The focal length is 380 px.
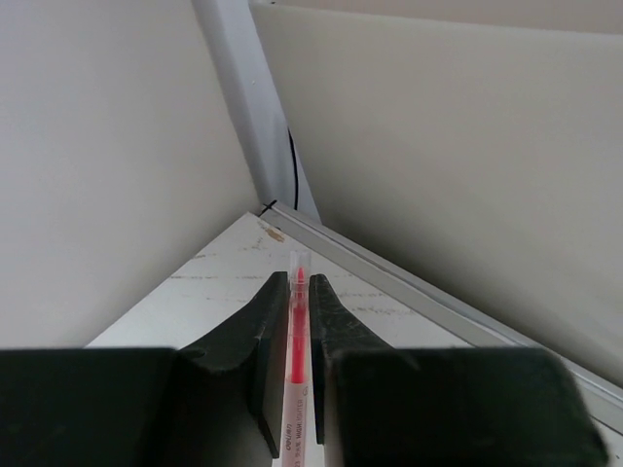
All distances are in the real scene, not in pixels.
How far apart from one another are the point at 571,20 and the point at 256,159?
42.4 centimetres

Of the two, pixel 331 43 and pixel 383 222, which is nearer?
pixel 331 43

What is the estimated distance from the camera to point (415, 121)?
32.7 centimetres

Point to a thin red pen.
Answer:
[296,340]

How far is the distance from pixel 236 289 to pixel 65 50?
10.44 inches

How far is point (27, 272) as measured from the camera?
33.2 cm

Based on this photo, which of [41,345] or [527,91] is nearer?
[527,91]

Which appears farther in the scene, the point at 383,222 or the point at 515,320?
the point at 383,222

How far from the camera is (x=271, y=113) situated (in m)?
0.578

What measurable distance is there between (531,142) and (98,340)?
0.439 m

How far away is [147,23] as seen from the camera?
321mm

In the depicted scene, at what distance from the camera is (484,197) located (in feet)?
1.063

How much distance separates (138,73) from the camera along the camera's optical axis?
1.103 ft

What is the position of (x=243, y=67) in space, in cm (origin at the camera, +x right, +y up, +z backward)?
(-8.8, 21.4, -47.3)

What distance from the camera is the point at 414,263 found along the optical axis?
0.475 metres

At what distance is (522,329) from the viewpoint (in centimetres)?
40.5

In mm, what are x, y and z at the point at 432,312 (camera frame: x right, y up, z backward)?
(124, -77, -397)

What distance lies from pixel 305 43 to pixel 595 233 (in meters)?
0.299
